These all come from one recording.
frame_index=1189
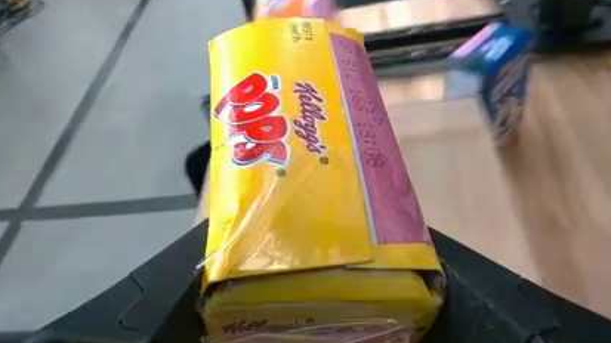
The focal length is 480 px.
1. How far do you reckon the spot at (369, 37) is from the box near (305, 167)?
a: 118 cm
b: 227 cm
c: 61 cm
c
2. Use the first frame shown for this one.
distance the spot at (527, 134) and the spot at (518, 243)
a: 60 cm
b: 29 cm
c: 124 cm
b
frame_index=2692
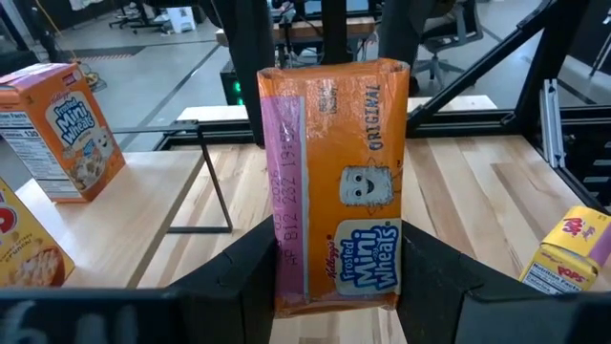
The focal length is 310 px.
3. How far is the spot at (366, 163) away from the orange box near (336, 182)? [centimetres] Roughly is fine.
1 cm.
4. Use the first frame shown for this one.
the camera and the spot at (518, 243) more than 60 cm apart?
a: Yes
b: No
b
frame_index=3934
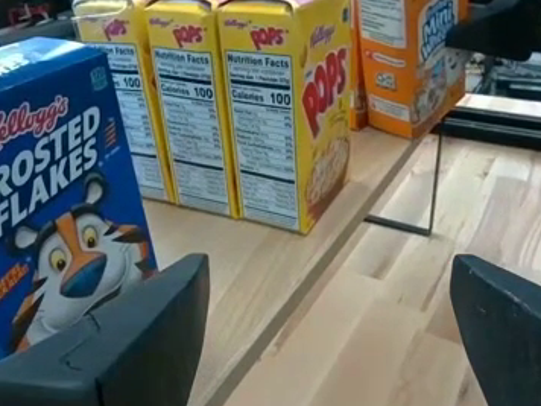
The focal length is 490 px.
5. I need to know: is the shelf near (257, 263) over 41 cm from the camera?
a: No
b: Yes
a
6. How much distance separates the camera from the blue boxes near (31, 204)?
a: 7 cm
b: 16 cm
b
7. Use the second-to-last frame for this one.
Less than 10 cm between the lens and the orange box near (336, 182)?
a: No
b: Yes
b
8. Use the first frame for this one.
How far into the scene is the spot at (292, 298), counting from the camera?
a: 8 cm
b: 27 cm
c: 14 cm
a
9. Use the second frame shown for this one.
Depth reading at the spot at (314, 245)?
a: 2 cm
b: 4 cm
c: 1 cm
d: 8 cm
d
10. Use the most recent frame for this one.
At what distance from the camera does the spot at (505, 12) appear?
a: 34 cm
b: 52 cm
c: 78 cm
a
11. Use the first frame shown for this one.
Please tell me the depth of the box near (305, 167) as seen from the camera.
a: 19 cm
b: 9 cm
b
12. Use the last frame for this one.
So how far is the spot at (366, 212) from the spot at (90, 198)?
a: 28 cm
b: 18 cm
b
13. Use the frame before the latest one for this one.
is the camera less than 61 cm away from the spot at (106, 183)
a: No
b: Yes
b
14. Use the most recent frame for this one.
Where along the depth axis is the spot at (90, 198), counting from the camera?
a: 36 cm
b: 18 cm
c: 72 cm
b
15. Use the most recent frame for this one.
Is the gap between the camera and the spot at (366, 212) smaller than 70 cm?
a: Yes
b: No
a
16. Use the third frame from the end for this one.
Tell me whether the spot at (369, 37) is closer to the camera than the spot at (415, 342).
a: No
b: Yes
a
